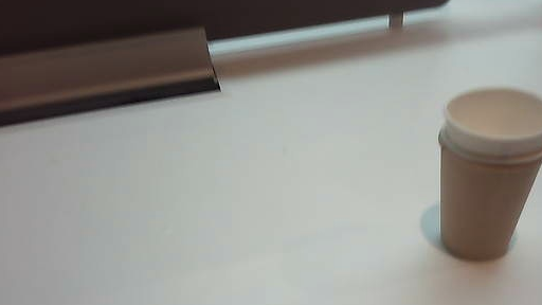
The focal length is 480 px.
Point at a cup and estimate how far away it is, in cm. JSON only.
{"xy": [480, 144], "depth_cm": 30.8}
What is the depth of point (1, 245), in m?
0.428
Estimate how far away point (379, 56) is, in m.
0.719
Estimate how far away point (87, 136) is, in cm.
57.8
